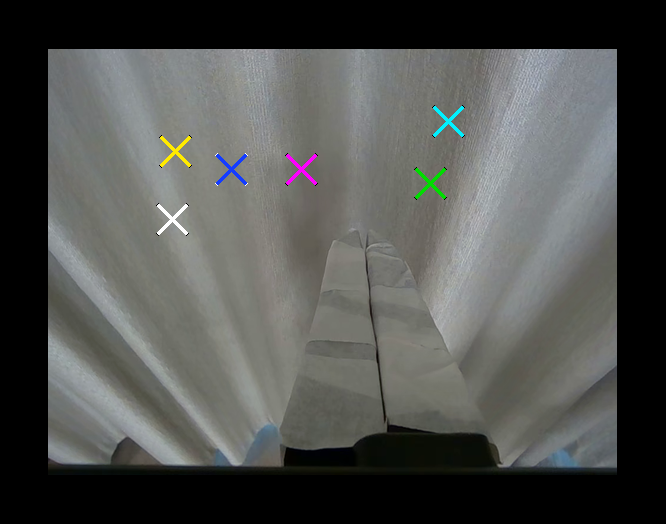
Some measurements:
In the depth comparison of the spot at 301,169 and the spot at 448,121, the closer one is the spot at 448,121.
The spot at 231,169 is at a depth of 330 millimetres.
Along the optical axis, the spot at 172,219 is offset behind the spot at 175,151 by 53 millimetres.
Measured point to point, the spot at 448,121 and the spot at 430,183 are 53 millimetres apart.
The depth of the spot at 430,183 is 320 millimetres.
